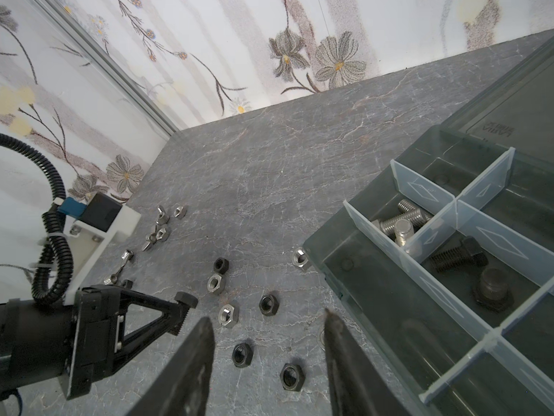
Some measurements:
Hey, the place where the black hex nut located at (221,266) is: how would the dark grey plastic organizer box located at (504,171) have to move to get there, in the camera's left/right, up/down and forward/back? (Unit: centimetres)
29 cm to the left, 13 cm down, 16 cm forward
If the dark grey plastic organizer box located at (504,171) is your reference, is the black screw located at (468,254) up or down in this image?
Down
Along the camera's depth axis, is the black hex nut located at (221,266) farther or closer than the black screw located at (468,254)?
Farther
